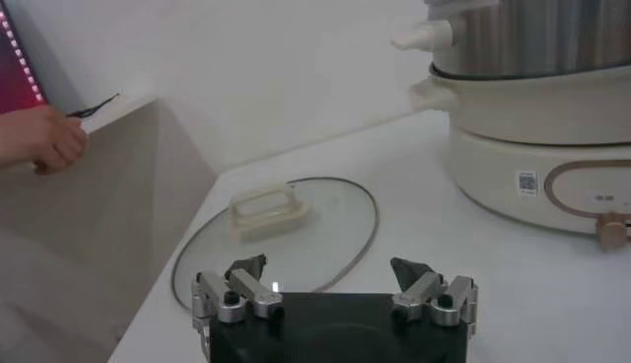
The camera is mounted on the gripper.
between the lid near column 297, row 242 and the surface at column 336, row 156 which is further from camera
surface at column 336, row 156
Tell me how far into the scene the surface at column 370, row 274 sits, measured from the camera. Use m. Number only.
0.327
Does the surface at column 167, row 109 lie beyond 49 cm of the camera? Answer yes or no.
Yes
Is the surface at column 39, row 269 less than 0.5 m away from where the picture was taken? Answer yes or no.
No
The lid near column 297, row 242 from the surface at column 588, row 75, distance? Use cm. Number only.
31.5
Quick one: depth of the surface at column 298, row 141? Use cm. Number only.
70.0
